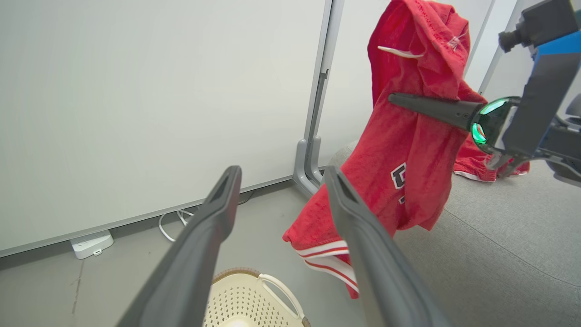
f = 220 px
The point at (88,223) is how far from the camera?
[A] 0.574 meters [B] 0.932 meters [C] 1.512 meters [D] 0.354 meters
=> A
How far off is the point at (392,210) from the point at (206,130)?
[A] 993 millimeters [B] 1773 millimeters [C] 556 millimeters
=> C
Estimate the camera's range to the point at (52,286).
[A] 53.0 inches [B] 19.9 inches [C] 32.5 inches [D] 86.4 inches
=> B
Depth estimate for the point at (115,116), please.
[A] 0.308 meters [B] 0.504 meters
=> B
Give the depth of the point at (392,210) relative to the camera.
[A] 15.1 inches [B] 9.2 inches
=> B
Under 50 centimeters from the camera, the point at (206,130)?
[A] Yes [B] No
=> B
